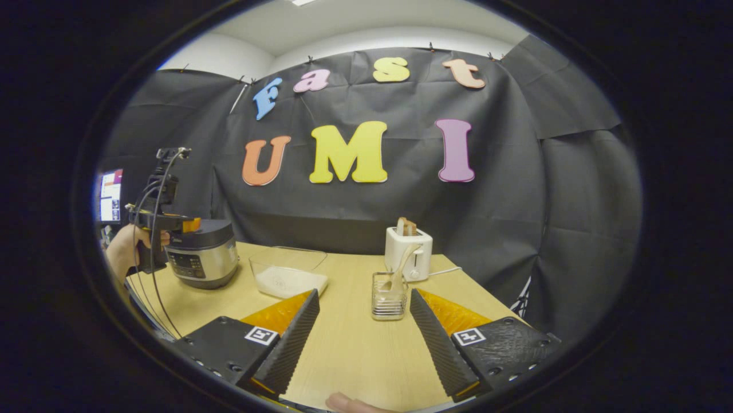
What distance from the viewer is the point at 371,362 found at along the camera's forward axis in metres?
0.239

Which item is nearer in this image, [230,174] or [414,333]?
[414,333]

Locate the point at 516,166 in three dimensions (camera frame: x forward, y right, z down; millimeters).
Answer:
(571, 661, -280)

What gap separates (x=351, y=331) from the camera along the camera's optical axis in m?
0.334

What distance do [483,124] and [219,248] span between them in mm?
1112

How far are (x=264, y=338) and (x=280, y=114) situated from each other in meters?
1.189

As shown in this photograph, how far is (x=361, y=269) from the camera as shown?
0.686 meters

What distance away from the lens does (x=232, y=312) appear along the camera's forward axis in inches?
13.22

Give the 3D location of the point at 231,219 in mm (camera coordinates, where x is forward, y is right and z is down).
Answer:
(979, -828, -27)

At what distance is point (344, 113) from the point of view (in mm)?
771

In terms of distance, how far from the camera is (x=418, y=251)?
526 millimetres

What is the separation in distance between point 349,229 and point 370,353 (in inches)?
24.54

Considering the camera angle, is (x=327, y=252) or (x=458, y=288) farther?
(x=327, y=252)

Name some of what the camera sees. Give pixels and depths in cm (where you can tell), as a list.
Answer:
- white wall (366, 36)
- pale wooden bench (355, 343): 29.2 cm
- chopstick holder (389, 296): 37.4 cm

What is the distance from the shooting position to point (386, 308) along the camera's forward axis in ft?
1.223

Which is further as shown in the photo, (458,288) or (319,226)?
(319,226)

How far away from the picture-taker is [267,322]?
85mm

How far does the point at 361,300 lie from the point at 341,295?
0.201ft
